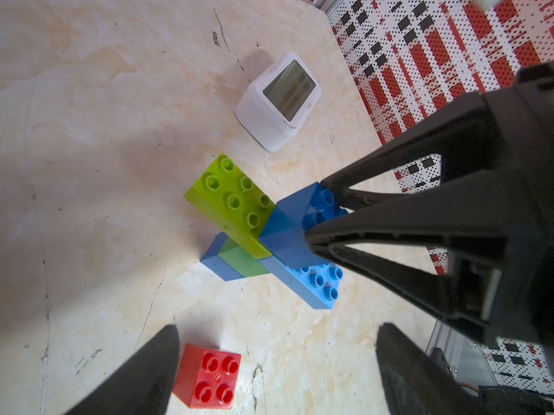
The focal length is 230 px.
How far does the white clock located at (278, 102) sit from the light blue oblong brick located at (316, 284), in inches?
Around 8.2 inches.
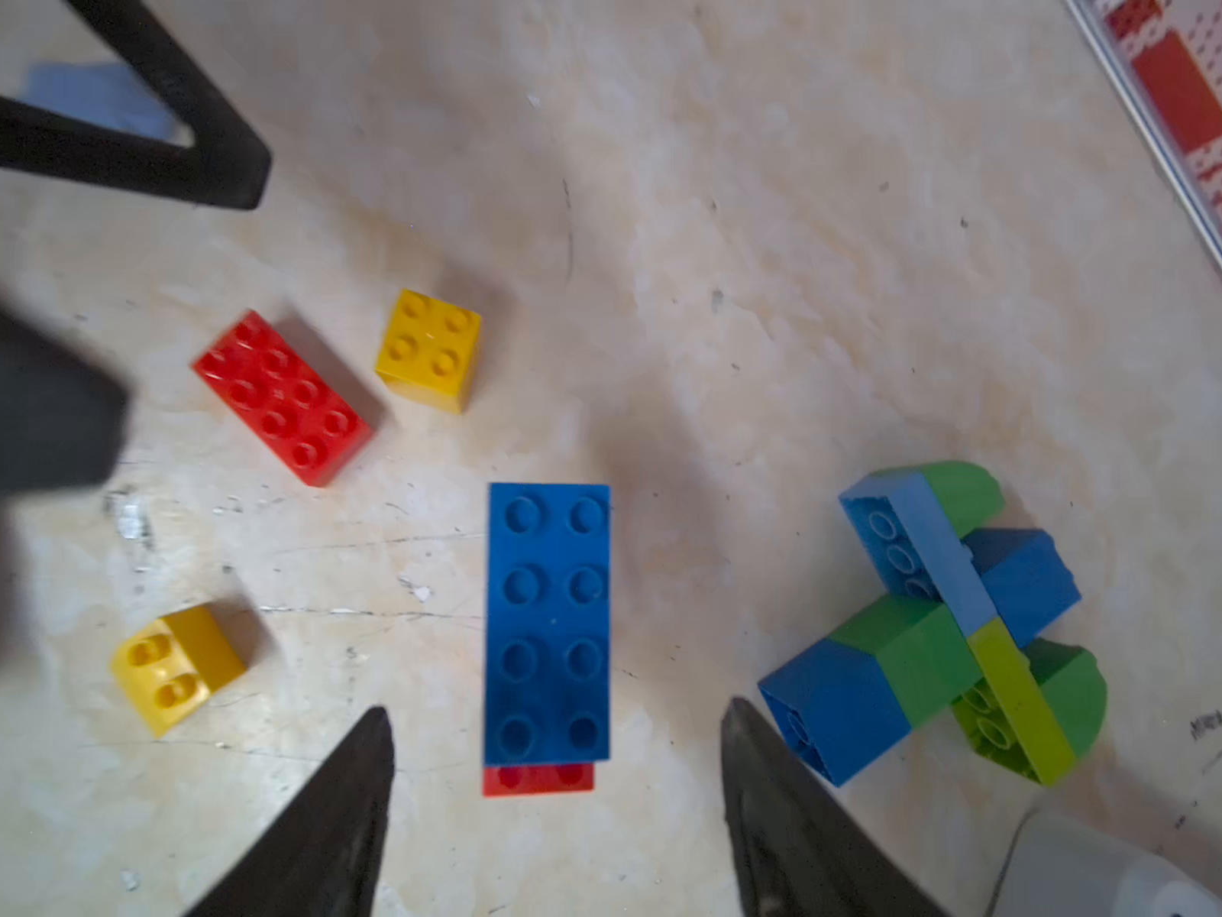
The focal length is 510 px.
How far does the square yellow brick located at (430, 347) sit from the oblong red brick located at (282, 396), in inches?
Around 2.5 inches.
